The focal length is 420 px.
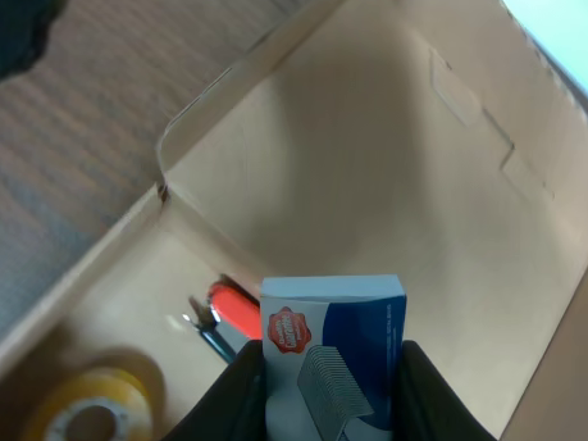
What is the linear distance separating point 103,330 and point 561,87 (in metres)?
0.251

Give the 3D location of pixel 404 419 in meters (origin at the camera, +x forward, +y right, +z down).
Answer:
(0.077, 0.021, 0.038)

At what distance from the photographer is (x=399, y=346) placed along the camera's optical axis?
8.0cm

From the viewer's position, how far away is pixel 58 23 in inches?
9.17

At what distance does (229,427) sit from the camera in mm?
64

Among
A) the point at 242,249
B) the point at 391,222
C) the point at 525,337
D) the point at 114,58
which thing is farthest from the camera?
the point at 114,58

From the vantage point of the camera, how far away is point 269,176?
162mm

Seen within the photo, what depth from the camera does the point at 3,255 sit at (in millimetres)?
217

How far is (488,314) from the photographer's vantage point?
193 millimetres

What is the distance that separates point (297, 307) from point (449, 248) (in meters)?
0.128

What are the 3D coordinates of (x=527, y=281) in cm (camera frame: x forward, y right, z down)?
(20.2, 11.9, 3.1)

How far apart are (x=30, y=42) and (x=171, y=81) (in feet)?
0.226

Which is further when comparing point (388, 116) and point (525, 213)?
point (525, 213)

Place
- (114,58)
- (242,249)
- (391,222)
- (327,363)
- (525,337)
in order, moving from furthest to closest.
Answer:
(114,58), (525,337), (391,222), (242,249), (327,363)

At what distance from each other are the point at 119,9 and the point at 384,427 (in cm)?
25.8

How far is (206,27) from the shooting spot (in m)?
0.260

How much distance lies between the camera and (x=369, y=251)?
0.573ft

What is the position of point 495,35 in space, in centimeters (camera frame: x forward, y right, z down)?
(17.4, 8.8, -8.1)

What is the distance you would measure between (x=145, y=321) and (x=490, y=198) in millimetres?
192

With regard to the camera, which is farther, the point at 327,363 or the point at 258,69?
the point at 258,69

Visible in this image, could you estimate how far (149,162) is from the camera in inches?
9.55

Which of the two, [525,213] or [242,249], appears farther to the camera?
[525,213]

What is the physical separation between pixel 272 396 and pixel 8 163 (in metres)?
0.206
